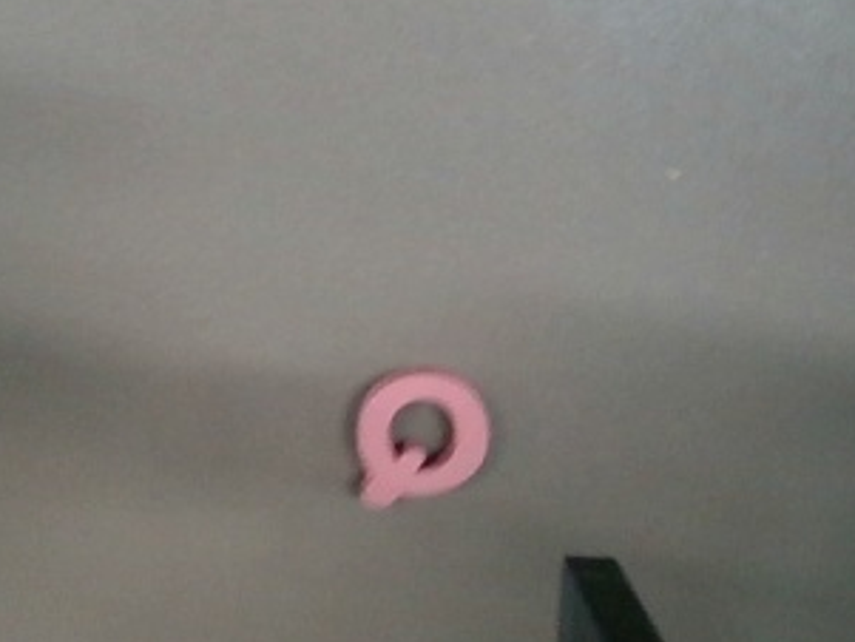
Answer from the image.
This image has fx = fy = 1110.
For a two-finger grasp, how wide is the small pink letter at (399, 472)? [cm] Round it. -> The small pink letter at (399, 472): about 3 cm.
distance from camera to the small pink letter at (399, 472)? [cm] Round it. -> That's 27 cm.
